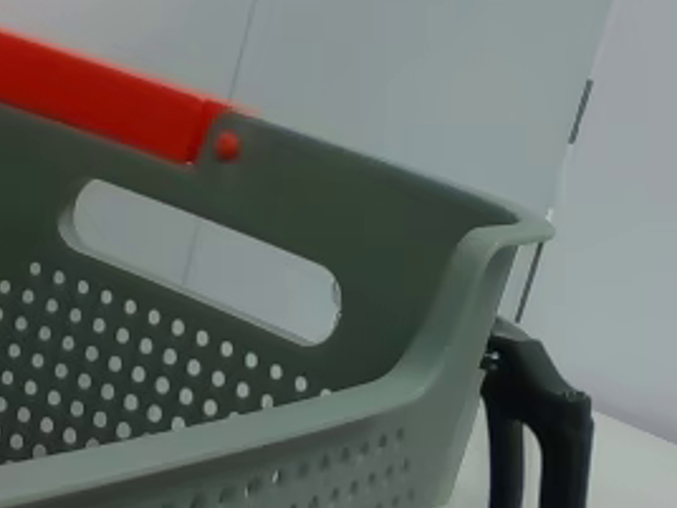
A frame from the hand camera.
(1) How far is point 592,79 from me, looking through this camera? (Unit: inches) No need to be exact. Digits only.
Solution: 41
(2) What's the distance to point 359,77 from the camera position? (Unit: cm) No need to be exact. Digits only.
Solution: 81
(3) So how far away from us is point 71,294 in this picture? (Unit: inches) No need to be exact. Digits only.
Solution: 20
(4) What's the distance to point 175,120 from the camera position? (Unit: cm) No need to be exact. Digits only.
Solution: 50
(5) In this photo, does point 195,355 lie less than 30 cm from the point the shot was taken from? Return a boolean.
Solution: False
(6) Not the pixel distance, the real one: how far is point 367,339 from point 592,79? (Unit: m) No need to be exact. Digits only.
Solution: 0.62
